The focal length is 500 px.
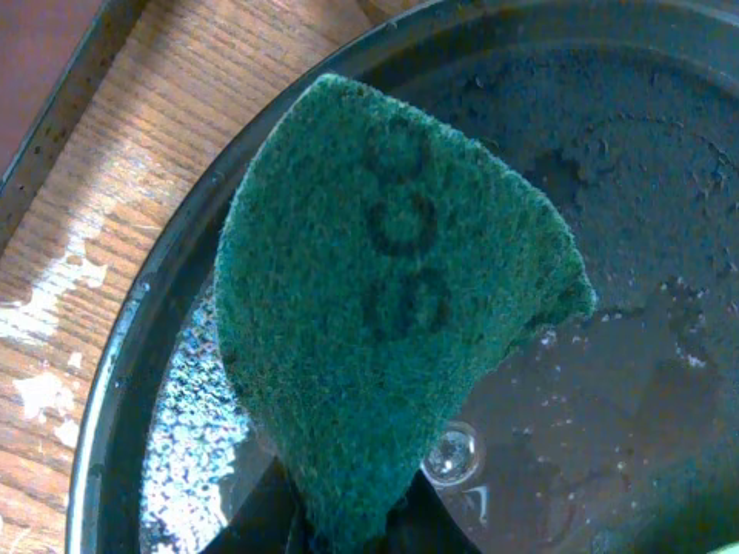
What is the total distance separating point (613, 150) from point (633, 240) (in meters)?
0.035

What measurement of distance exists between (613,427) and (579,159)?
0.338 feet

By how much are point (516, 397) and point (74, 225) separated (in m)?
0.157

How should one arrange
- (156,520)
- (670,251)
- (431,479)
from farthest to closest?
1. (670,251)
2. (431,479)
3. (156,520)

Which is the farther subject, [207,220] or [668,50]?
[668,50]

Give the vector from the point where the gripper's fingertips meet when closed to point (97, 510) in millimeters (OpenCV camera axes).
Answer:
(-69, 30, 37)

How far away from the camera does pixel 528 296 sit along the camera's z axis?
0.254 ft

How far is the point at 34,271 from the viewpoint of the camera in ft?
0.455

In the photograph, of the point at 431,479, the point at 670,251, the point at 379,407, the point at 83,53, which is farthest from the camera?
the point at 670,251

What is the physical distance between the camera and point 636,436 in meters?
0.201

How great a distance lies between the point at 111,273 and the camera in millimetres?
145

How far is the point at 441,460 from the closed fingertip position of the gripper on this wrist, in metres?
0.094

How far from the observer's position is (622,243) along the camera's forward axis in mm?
192

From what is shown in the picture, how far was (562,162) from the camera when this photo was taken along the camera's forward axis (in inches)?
7.12

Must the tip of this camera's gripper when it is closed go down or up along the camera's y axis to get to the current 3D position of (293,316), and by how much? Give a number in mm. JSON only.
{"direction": "up", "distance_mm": 28}

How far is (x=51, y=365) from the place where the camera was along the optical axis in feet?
0.467

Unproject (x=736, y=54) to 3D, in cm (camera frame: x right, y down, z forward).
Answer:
(13.1, -7.9, 18.4)

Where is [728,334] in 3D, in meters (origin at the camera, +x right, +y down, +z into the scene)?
(0.146, 0.024, 0.210)

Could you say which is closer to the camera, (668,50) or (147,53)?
(147,53)

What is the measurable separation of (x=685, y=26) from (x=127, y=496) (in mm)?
236

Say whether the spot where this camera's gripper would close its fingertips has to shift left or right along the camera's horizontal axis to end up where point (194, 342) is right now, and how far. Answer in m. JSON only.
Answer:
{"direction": "left", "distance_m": 0.047}

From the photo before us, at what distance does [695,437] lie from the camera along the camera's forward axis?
210 millimetres

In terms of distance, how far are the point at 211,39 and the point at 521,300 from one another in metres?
0.125

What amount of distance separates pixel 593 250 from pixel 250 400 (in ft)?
0.515

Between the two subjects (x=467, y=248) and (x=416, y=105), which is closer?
(x=467, y=248)

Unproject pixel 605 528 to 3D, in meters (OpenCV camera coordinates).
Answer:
(0.092, 0.098, 0.199)

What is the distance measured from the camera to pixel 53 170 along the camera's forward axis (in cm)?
13.8
